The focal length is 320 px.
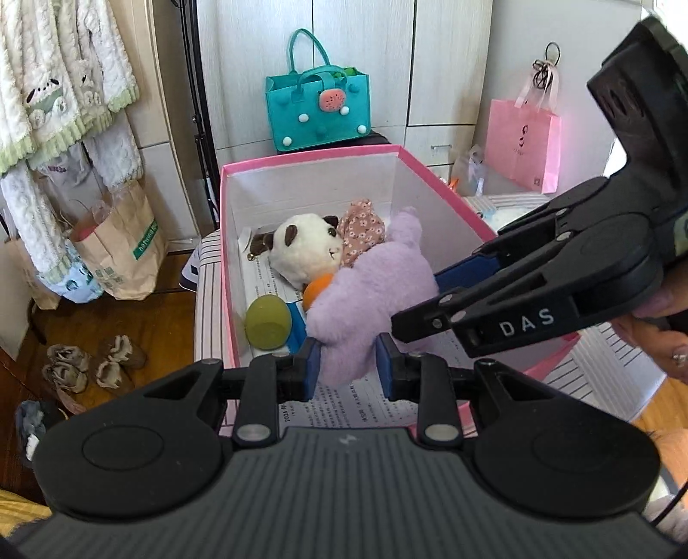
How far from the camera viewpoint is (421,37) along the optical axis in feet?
2.880

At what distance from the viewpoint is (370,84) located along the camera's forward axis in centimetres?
96.6

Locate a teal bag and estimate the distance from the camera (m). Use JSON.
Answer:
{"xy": [316, 110], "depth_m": 0.806}

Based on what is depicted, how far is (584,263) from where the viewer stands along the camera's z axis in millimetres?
82

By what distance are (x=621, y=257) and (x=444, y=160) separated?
133.1 cm

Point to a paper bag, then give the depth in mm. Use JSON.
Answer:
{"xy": [120, 250], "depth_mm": 810}

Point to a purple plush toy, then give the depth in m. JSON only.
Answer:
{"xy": [379, 284], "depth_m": 0.172}

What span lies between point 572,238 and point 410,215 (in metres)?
0.113

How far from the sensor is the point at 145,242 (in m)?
0.915

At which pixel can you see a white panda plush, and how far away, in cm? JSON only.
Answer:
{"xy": [308, 250], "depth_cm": 28.2}

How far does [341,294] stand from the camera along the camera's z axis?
157 mm

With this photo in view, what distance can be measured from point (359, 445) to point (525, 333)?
0.229 ft

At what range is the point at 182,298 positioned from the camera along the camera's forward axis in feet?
3.659

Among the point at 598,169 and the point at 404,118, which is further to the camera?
the point at 404,118

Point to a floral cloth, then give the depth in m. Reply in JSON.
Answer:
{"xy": [363, 226], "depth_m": 0.291}

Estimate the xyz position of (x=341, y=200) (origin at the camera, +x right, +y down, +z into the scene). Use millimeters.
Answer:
(-5, -77, 372)

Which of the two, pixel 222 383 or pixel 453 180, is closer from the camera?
pixel 222 383

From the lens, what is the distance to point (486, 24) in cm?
87.3

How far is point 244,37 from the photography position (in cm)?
73.5

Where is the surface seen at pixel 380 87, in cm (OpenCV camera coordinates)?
(11.7, -61.2, 98.1)

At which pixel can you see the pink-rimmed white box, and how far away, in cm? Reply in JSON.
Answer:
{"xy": [310, 157], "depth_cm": 32.5}

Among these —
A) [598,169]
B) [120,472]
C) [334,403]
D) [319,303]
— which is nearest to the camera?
[120,472]

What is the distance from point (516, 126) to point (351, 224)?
917 mm
